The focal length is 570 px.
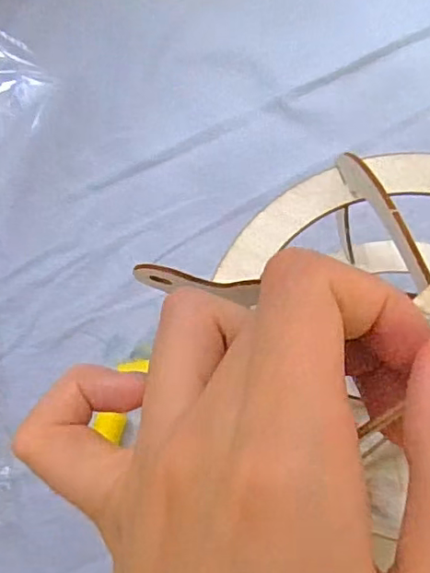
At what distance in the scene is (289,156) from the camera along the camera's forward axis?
0.346 meters

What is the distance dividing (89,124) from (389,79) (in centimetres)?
19.0

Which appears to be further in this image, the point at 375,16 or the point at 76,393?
the point at 375,16

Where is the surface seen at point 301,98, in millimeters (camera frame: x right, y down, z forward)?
(54, -117, 347)

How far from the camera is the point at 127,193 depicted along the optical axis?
1.168 ft

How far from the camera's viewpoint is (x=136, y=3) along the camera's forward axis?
362 millimetres

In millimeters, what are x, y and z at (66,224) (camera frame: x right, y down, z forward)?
(-94, -40, 360)

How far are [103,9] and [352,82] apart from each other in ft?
0.552

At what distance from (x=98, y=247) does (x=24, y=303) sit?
5.9 cm

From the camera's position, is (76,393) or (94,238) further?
(94,238)

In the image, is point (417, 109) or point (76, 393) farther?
point (417, 109)

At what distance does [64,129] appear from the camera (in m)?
0.361

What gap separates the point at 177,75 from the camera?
1.171ft

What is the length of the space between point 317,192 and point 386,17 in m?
0.195

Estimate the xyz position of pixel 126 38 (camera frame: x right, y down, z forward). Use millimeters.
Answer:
(-58, -162, 362)

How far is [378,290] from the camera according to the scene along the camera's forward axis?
0.135 meters

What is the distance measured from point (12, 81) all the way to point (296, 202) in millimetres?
239

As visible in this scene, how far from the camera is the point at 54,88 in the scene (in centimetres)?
36.1

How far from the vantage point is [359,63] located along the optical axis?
0.345 m

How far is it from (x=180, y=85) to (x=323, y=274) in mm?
265

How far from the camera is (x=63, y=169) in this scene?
36.1 centimetres
